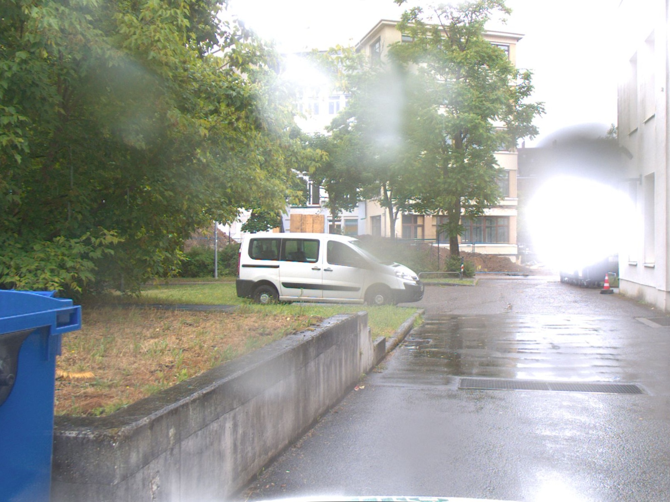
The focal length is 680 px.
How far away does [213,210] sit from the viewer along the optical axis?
956cm

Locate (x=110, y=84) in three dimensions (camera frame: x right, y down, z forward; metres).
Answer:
(-2.21, -1.56, 6.72)

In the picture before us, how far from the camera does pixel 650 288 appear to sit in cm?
1745

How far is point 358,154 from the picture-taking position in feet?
115

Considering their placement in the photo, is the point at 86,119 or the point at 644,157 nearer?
the point at 86,119

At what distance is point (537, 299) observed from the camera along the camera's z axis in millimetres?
18984

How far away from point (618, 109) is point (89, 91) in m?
18.4

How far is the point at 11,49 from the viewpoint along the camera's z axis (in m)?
5.35

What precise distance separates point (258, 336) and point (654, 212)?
15.1 metres

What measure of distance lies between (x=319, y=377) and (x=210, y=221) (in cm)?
370

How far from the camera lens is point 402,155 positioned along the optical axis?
31.8 metres

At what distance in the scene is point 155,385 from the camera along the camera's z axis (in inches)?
147

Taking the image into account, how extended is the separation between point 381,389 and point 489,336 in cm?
503

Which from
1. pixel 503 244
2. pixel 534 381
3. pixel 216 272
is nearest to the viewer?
pixel 534 381

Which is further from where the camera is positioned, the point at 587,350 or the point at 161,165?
the point at 587,350

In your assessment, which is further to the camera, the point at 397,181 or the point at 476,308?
the point at 397,181

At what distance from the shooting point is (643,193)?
18.1 meters

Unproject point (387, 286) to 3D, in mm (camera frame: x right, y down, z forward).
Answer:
(1318, 851, 16781)

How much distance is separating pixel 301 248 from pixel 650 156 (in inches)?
377

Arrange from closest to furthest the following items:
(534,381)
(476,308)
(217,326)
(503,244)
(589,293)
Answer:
(217,326) < (534,381) < (476,308) < (589,293) < (503,244)

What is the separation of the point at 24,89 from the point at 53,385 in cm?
369

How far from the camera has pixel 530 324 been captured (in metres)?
13.7

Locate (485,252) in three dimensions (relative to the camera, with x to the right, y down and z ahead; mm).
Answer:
(14213, 181, 63318)
